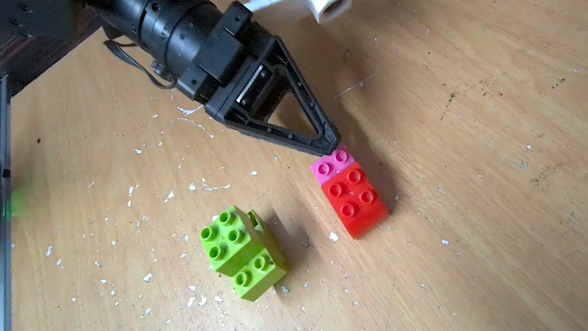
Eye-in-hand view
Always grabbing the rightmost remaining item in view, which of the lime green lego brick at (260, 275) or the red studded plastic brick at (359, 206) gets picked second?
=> the lime green lego brick
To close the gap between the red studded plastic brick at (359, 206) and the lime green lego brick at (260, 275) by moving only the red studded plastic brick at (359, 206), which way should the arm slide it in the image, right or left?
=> left
